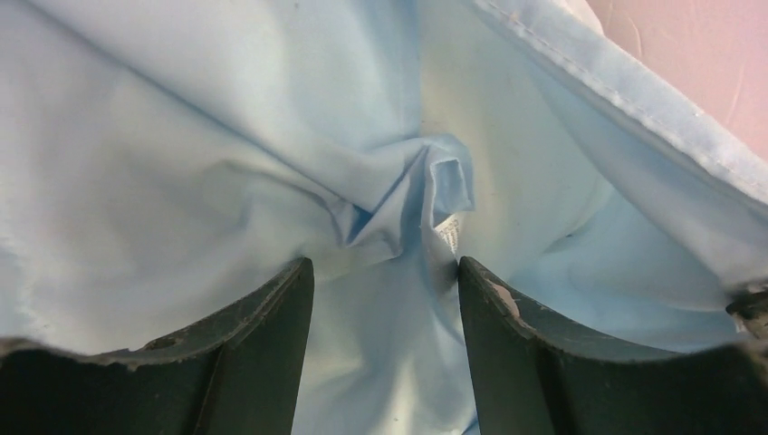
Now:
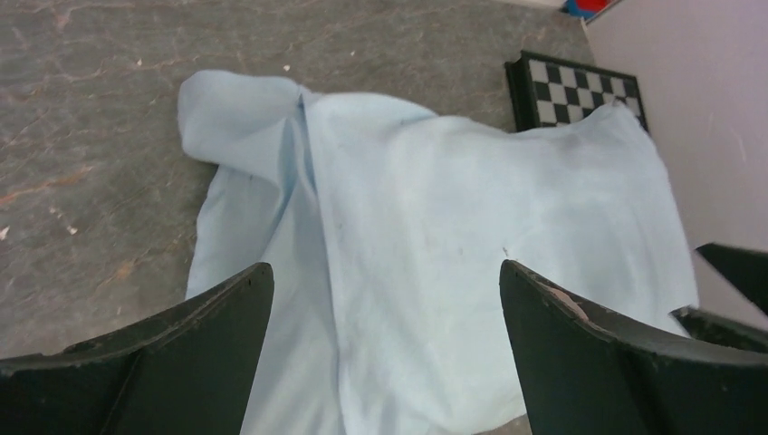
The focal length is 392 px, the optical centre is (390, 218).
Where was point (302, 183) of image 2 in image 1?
out of view
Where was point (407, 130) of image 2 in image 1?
out of view
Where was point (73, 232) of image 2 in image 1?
out of view
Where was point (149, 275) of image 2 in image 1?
out of view
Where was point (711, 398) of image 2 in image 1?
on the gripper
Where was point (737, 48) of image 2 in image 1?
out of view
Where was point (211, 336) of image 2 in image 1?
on the gripper
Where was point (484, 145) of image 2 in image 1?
out of view
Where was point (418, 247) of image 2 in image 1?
out of view
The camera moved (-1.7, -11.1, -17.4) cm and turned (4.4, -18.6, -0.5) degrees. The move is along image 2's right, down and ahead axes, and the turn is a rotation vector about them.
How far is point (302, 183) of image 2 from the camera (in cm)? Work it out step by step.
Match in image 1: out of view, so can't triangulate
Estimated depth ≈ 28.7 cm
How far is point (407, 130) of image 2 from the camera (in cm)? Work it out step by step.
Match in image 1: out of view, so can't triangulate
Estimated depth ≈ 33.9 cm
